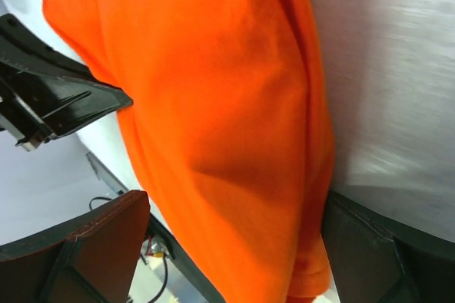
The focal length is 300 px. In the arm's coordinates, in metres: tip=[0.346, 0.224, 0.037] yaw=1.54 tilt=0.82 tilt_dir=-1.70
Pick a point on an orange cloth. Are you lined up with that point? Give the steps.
Orange cloth: pixel (212, 50)
Spot straight below the gripper: (227, 191)
Offset right in the picture ≈ -0.022 m
Offset up in the picture ≈ 0.061 m
Picture right, in the arm's axes = (cos(yaw), sin(yaw)) = (cos(1.54), sin(1.54)) = (0.031, 1.000)
Picture up, in the arm's axes = (-sin(yaw), cos(yaw)) = (-1.000, 0.031)
Move = offset right · picture right + offset up · picture up = -0.022 · (0.031, 1.000) + 0.061 · (-1.000, 0.031) = (-0.062, -0.020) m
New position = tip + move = (0.346, 0.224) + (-0.062, -0.020) = (0.284, 0.204) m
Distance to move = √((-0.062)² + (-0.020)²) = 0.065 m
Lined up (within 0.02 m)? 0.065 ≥ 0.02, so no
